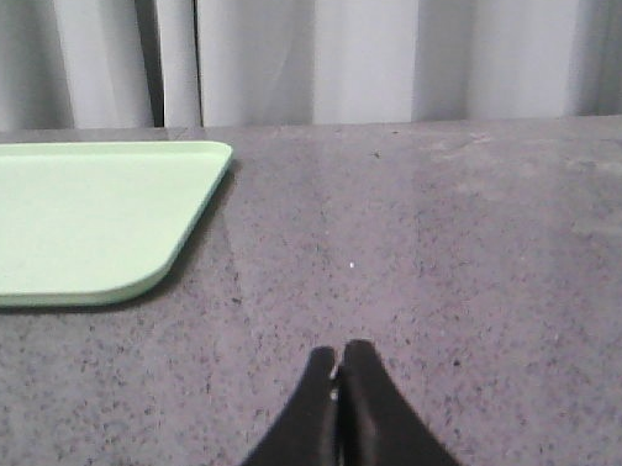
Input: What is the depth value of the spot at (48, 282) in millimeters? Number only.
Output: 357
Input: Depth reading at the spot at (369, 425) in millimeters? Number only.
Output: 82
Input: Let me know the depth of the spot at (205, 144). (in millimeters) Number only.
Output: 558
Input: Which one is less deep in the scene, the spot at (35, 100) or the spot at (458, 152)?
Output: spot at (458, 152)
